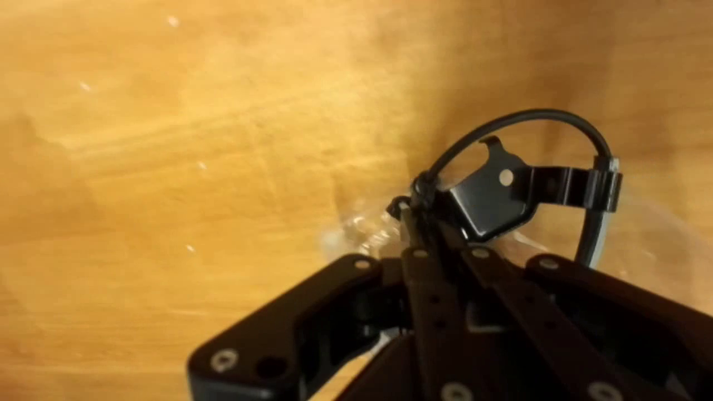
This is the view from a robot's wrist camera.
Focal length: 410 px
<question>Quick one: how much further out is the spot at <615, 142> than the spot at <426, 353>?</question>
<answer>151 mm.</answer>
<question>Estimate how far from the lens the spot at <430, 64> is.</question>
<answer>230 mm.</answer>
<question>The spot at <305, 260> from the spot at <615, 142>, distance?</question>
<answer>215 mm.</answer>
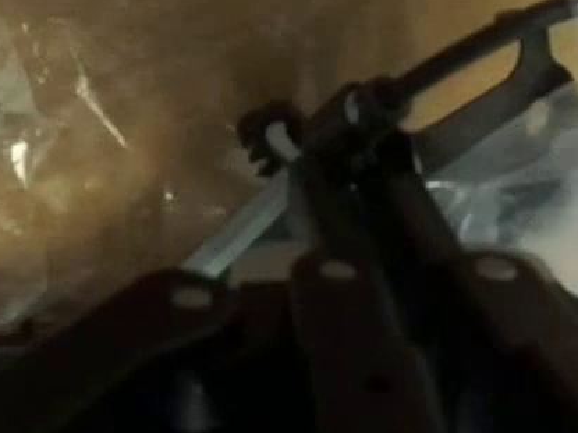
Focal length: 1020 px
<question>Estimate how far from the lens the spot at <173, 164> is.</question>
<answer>204 mm.</answer>
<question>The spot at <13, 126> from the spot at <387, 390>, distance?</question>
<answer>113 mm.</answer>
